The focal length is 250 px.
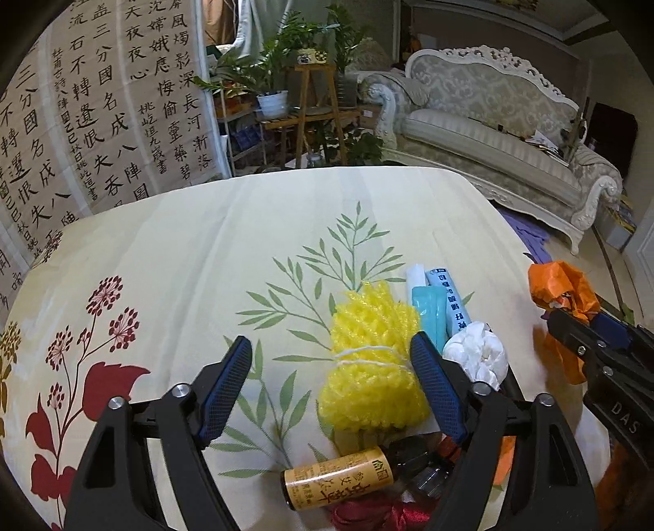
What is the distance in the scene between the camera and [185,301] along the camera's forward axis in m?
0.18

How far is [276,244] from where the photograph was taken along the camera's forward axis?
220mm

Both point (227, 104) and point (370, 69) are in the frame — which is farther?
point (370, 69)

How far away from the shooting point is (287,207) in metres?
0.26

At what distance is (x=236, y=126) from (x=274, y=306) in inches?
54.81

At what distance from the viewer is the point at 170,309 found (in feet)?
0.56

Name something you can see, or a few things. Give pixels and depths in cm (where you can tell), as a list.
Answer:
- white crumpled tissue (476,355): 10.7 cm
- yellow foam net (372,368)
- orange-labelled bottle (339,484): 8.3 cm
- cream floral cloth (184,266): 20.4 cm

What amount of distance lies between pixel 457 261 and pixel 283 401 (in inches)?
7.01

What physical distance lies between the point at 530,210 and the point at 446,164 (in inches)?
25.15

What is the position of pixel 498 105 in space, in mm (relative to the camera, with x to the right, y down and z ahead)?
(1302, -1308, 1280)

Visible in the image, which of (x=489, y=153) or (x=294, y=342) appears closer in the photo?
(x=294, y=342)

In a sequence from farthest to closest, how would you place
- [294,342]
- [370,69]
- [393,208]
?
[370,69] > [393,208] > [294,342]

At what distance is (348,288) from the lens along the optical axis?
18.6 cm

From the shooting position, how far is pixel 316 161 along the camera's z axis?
1.37 metres

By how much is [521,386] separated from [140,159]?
43.47 inches

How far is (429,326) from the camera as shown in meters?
0.14

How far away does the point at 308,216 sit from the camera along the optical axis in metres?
0.25

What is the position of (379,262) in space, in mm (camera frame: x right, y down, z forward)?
(41, -10, 204)
